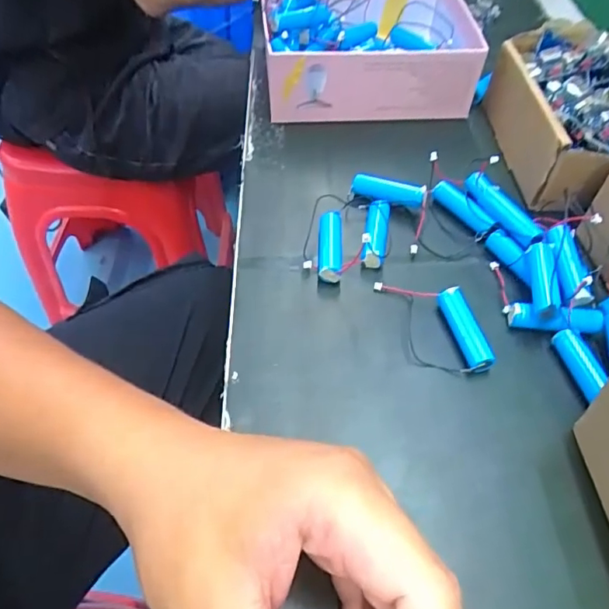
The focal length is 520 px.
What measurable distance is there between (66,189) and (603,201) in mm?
817

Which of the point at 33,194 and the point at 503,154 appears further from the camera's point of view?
the point at 33,194

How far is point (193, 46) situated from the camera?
834mm

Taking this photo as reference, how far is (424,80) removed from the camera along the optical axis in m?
0.403

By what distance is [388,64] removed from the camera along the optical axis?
391 mm

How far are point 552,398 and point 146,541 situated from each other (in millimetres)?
217

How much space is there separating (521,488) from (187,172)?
71.8cm

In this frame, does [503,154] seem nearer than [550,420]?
No

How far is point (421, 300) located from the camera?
319 millimetres

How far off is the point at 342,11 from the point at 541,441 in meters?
0.404

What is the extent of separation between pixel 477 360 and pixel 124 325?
0.353 m

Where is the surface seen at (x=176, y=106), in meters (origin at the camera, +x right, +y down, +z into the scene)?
(-0.195, -0.302, 0.800)

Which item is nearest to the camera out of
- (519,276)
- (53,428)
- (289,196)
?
(53,428)

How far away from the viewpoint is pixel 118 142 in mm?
765

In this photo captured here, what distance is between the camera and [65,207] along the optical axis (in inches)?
35.72

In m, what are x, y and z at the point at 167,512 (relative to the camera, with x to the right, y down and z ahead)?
(-0.046, 0.069, 0.175)

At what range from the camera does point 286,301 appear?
0.315 meters

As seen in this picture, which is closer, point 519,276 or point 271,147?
point 519,276

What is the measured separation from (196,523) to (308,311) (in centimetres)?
16.4

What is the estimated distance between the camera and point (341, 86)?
400mm

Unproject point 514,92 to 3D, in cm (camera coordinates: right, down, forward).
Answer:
(15.7, -15.8, 39.1)

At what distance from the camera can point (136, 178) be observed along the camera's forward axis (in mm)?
840

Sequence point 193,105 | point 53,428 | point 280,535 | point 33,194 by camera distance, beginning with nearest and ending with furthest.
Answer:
point 280,535 < point 53,428 < point 193,105 < point 33,194
